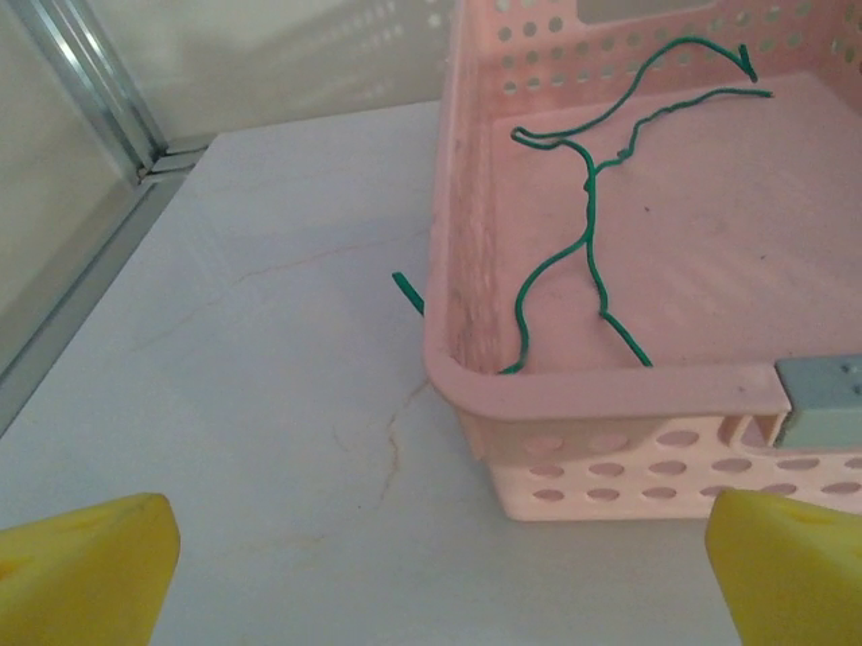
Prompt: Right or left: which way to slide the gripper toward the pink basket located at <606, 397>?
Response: right

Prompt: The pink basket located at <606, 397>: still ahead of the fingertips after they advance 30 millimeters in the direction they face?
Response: No.

